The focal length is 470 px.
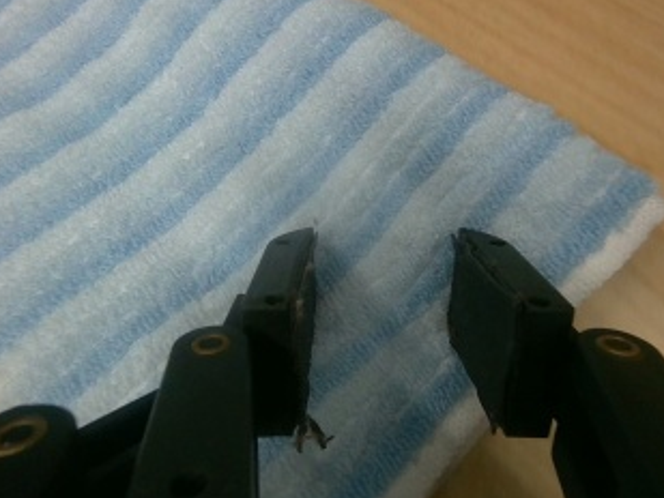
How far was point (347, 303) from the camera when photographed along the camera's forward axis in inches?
3.90

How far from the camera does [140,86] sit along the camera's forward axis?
0.140 metres

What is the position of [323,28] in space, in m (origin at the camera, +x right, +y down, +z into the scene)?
(-0.002, -0.064, 0.135)

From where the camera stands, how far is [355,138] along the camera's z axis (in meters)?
0.119

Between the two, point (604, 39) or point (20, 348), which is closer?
point (20, 348)

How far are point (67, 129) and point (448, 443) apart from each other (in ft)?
0.424

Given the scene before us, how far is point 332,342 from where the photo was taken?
0.317 feet

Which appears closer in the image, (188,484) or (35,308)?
(188,484)

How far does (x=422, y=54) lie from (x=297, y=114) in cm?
3.8

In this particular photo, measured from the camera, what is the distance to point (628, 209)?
0.400 feet

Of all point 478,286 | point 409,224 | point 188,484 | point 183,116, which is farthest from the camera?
point 183,116

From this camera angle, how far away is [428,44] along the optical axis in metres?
0.128

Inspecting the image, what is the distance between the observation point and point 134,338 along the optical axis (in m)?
0.099

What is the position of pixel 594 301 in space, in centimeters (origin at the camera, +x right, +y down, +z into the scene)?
(6.5, 1.3, 11.5)

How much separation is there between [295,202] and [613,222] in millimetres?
82

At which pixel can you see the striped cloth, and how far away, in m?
(379, 314), 0.098 m

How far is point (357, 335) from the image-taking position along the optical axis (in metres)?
0.097

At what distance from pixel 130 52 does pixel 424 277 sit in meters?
0.116
